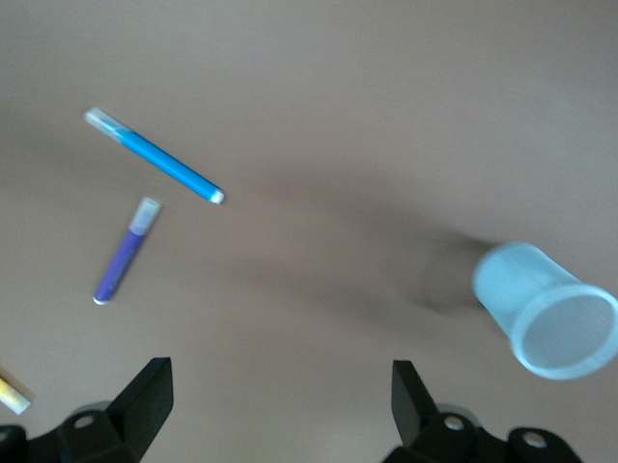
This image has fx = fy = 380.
**How much should the hand move up or down, in its own frame, to line up with the blue marker at (95,116)?
(A) down: 14 cm (B) up: 14 cm**
(B) up: 14 cm

**How far left or right should I steer the arm to line up with the blue marker at (95,116)?
(A) right: 18 cm (B) left: 18 cm**
(B) left: 18 cm

**The blue marker at (95,116): how far in front of the fingers, along the direction the hand points?
(A) 33 cm (B) 19 cm**
(B) 19 cm

